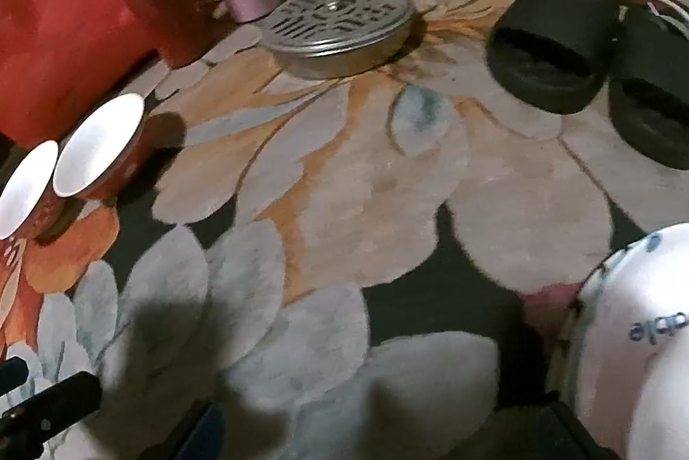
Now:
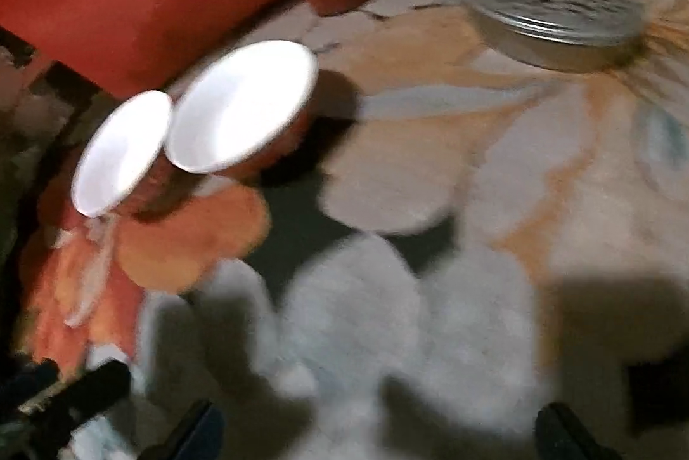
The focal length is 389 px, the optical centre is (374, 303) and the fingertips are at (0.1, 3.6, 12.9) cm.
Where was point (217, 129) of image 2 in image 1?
[85, 164]
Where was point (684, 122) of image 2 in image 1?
[442, 92]
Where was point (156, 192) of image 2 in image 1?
[49, 219]
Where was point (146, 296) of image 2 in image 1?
[44, 299]
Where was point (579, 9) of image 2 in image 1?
[346, 25]
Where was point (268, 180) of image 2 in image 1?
[121, 200]
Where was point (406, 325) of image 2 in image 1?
[199, 285]
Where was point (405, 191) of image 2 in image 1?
[204, 192]
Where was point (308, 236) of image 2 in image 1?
[144, 236]
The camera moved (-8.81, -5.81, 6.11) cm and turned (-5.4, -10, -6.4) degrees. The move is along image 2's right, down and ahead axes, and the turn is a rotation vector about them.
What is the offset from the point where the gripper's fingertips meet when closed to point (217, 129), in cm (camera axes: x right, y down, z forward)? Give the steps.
Same point in image 1: (85, 164)
Lens distortion: too large to triangulate
Depth by eye ≈ 24.7 cm
Right of the camera ≈ -11.5 cm
Down from the camera ≈ -12.7 cm
Offset = (right, down, depth) − fingertips = (-11.5, -12.7, 24.7) − (0.1, 3.6, 12.9) = (-11.6, -16.3, 11.8) cm
If I closed now, would that point be between the fingertips? no
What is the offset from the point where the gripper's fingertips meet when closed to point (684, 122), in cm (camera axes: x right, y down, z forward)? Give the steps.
Same point in image 1: (442, 92)
Lens distortion: too large to triangulate
Depth by eye ≈ 17.5 cm
Right of the camera ≈ 20.5 cm
Down from the camera ≈ -11.9 cm
Offset = (right, down, depth) − fingertips = (20.5, -11.9, 17.5) − (0.1, 3.6, 12.9) = (20.4, -15.5, 4.6) cm
If I closed now, would that point be between the fingertips? no
